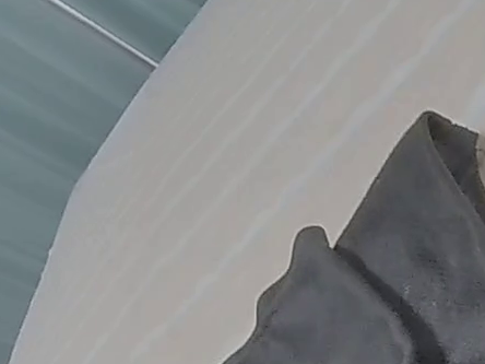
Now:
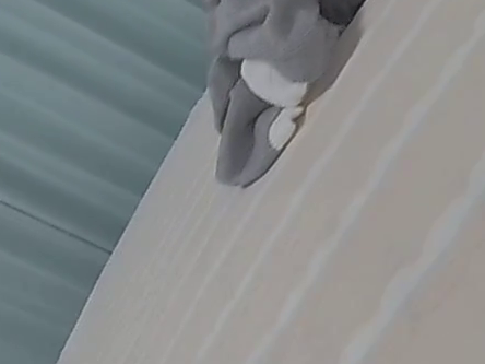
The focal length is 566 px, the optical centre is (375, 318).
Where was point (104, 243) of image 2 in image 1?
[155, 45]
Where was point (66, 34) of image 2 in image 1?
out of view
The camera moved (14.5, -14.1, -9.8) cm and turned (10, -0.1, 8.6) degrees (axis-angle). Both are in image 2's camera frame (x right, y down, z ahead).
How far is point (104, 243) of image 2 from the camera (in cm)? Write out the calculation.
Match in image 1: (155, 45)
Lens distortion: too large to triangulate
Estimated depth ≈ 169.0 cm
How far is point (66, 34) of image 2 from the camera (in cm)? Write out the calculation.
Match in image 1: out of view, so can't triangulate
Estimated depth ≈ 132.5 cm
